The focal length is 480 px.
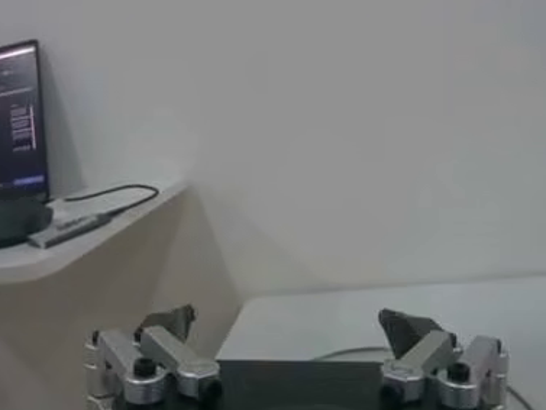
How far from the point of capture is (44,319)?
2.905ft

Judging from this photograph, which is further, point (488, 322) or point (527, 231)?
point (527, 231)

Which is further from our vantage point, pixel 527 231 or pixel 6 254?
pixel 527 231

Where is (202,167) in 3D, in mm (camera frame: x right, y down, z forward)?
(-111, -59, 741)

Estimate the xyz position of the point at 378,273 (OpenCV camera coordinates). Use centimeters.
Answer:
(15.8, 10.1, 71.4)

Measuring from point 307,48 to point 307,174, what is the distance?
0.586 feet

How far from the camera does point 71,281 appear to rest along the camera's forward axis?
849 mm

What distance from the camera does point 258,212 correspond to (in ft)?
2.417

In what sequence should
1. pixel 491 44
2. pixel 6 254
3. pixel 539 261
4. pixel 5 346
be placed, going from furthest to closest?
pixel 5 346 → pixel 539 261 → pixel 491 44 → pixel 6 254

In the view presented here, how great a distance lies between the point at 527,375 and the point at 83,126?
70.2cm

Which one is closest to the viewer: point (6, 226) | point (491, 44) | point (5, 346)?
point (6, 226)

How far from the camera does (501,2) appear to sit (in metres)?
0.598

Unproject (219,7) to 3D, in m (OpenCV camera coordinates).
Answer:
(-0.077, -0.283, 0.679)

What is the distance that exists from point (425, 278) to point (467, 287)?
0.200ft

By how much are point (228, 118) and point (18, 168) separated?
346mm

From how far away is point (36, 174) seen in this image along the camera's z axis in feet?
2.437

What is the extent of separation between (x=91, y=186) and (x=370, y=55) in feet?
1.601

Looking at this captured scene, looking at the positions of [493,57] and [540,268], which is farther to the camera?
[540,268]

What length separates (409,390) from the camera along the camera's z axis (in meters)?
0.156

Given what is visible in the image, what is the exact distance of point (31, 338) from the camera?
90.4 cm

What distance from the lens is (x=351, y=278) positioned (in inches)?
28.55

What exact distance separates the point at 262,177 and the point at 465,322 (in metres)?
0.341

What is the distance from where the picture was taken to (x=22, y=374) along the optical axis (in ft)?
3.062
